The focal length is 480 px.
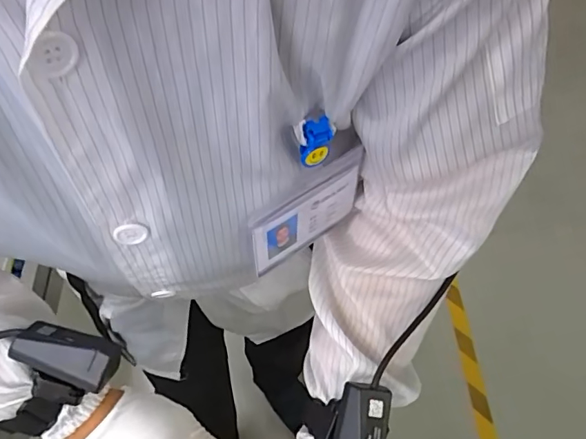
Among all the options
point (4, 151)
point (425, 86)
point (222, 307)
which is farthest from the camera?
point (222, 307)

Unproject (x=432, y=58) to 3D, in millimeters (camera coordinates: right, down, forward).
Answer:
(73, -84, 258)

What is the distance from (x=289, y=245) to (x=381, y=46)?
0.530 feet

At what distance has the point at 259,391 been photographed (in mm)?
1213

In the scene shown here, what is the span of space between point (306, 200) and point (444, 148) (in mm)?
92

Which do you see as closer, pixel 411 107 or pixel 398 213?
pixel 411 107

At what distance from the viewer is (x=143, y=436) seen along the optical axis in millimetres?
360

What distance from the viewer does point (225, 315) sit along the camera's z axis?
59.1 cm

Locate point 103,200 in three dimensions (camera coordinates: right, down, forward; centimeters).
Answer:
(-10.3, -1.0, 26.6)

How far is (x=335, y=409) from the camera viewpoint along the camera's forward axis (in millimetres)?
343

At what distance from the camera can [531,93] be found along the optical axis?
278 millimetres

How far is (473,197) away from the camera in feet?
1.067

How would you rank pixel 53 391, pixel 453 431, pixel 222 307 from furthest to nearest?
1. pixel 453 431
2. pixel 222 307
3. pixel 53 391

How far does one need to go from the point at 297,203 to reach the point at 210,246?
6.4cm

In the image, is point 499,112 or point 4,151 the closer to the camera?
point 4,151

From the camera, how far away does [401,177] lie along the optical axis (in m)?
0.313

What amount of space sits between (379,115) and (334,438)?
21.9cm

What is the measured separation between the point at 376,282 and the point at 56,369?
0.238 meters

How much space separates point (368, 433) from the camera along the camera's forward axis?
1.050ft

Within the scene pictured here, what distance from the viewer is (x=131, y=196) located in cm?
27.1

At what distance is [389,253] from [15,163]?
242mm

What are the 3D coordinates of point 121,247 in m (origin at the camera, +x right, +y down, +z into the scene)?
(-0.109, 0.018, 0.308)

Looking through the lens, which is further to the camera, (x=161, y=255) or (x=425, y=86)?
(x=161, y=255)
